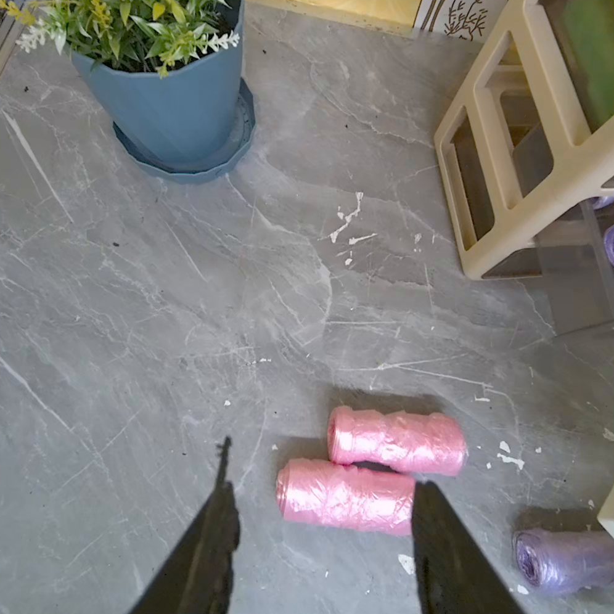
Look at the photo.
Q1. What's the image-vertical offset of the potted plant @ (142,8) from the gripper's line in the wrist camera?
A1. Up 4.3 inches.

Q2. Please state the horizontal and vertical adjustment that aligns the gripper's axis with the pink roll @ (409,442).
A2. Right 2.6 inches, down 6.2 inches.

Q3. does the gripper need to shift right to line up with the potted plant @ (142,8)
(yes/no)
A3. No.

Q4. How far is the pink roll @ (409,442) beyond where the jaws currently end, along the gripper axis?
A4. 6.2 inches.

